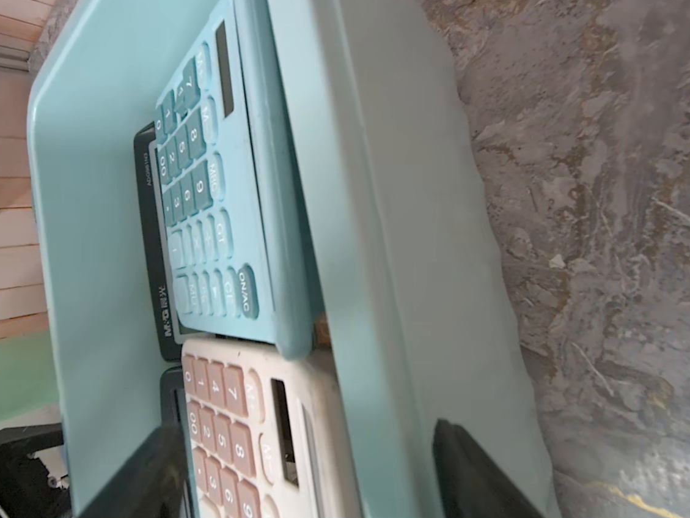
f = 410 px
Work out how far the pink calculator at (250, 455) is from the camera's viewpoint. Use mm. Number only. 140
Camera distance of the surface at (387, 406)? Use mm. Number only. 87
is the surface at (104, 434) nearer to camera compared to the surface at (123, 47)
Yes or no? no
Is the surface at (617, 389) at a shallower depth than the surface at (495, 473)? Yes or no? no
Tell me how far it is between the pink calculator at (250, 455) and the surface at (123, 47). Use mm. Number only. 175
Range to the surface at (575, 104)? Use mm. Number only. 183
